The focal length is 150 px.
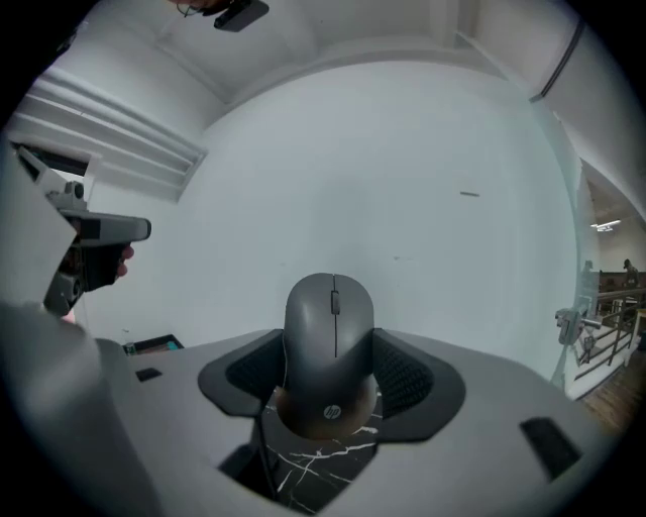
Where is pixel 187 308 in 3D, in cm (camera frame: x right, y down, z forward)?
(-120.2, 47.3, 102.5)

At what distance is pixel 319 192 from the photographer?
2.134 feet

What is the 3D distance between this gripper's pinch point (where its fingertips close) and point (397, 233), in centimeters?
53.5

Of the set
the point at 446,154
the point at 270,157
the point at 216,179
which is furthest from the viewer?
the point at 216,179

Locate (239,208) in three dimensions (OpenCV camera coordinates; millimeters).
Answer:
(-499, -269, 809)

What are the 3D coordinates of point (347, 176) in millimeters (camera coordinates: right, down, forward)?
(98, -336, 611)

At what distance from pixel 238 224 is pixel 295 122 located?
26.77 inches

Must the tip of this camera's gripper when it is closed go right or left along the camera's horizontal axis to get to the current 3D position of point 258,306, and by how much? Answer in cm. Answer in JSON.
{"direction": "left", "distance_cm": 33.4}

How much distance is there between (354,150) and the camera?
1.977 ft

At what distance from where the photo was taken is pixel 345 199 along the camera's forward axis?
0.612m

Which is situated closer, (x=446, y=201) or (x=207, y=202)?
(x=446, y=201)

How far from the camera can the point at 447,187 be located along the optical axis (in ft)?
1.567

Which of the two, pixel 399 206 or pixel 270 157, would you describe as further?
pixel 270 157

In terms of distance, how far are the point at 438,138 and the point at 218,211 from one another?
4.234 ft

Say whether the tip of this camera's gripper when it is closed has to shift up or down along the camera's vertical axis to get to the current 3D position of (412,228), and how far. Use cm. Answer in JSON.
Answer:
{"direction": "up", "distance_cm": 14.9}

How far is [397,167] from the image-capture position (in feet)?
1.787

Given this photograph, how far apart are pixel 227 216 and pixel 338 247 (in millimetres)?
729

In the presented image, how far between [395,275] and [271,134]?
1030 mm

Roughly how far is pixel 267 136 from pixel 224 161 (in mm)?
411

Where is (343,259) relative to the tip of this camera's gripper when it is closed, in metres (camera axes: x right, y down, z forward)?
(0.082, -0.034, 0.500)

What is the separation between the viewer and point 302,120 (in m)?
0.700

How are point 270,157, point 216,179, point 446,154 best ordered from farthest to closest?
point 216,179 → point 270,157 → point 446,154

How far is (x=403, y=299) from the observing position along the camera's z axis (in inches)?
20.70

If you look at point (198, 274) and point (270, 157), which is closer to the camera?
point (270, 157)

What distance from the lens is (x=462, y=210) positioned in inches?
18.06

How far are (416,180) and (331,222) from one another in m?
0.388

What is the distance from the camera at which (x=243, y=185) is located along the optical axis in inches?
31.85
